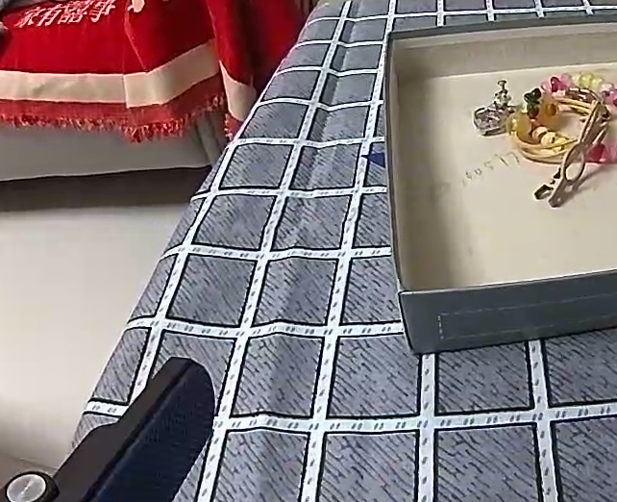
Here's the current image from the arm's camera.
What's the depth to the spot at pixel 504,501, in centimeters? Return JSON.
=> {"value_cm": 17.0}
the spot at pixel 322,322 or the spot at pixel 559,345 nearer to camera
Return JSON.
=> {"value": "spot at pixel 559,345"}
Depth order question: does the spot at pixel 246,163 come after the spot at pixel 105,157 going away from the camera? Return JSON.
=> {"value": false}
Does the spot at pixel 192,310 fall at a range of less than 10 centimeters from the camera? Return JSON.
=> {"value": false}
